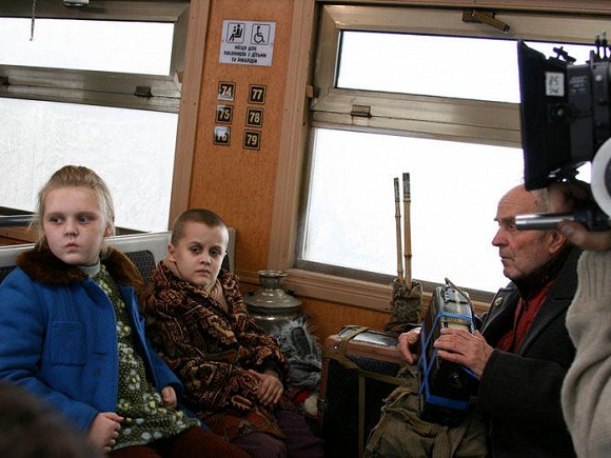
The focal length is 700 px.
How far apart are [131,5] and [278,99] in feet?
3.32

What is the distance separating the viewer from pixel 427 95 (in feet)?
10.1

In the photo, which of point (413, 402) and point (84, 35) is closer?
point (413, 402)

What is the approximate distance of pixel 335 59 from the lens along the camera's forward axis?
10.5ft

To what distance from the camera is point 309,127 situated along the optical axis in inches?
129

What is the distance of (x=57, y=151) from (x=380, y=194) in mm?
1877

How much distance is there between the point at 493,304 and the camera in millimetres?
2109

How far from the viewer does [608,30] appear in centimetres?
278

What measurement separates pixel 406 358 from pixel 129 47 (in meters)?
2.35

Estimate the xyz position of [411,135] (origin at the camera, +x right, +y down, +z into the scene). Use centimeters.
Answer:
(47, -42, 312)

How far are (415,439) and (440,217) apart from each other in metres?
1.43

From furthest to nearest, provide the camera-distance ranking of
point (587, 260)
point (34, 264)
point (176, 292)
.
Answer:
point (176, 292) → point (34, 264) → point (587, 260)

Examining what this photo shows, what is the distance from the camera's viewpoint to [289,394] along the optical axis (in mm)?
2733

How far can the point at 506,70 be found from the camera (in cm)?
296

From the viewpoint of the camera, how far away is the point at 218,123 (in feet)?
11.0

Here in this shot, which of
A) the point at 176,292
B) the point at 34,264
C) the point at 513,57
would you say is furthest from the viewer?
the point at 513,57

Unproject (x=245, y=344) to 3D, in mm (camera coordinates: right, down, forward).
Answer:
(-209, 408, 2480)

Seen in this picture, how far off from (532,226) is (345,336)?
4.99ft

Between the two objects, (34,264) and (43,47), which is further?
(43,47)

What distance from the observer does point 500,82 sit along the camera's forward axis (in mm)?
2962

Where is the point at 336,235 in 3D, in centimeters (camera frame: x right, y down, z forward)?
(15, 3, 331)

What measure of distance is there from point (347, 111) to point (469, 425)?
5.75 feet

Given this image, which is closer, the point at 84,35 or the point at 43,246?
the point at 43,246
